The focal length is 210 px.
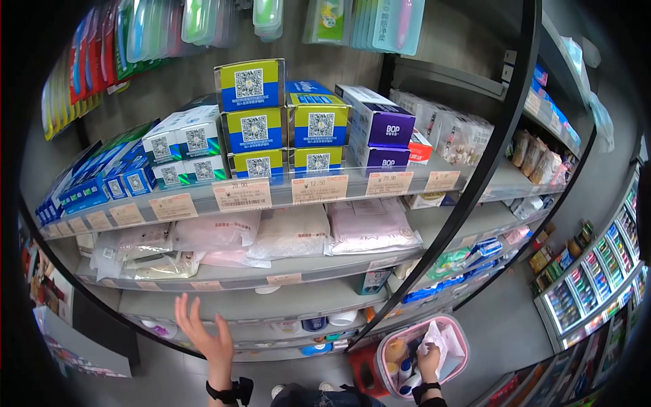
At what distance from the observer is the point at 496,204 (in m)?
0.518

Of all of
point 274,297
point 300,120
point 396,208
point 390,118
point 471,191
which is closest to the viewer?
point 300,120

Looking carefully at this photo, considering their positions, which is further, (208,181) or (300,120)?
(208,181)

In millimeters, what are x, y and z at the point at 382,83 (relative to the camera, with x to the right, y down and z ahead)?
(111, -310, 423)

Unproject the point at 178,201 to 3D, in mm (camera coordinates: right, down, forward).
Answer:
(-157, -11, 163)

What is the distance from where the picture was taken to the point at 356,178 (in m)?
0.227

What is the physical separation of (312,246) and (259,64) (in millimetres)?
276

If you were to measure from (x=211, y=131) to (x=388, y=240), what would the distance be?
0.322 m

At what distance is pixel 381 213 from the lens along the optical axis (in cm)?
41.5

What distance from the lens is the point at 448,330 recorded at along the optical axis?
2.342 ft

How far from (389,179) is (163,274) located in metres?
0.399

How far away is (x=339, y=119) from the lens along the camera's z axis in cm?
16.6

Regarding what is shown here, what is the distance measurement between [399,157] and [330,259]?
0.678 ft

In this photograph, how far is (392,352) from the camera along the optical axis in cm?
63.4

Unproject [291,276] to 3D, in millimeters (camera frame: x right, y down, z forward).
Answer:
(-72, 101, 316)

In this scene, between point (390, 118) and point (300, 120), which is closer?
point (300, 120)

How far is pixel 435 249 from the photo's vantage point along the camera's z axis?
1.091 feet

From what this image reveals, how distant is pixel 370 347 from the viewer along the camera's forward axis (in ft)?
3.602

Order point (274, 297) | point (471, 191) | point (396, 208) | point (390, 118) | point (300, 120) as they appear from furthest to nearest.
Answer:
point (274, 297) → point (396, 208) → point (471, 191) → point (390, 118) → point (300, 120)

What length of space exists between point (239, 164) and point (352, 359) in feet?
4.305

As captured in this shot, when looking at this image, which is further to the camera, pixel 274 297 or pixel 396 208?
pixel 274 297

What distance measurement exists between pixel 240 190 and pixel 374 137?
0.464 ft

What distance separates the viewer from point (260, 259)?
0.311m
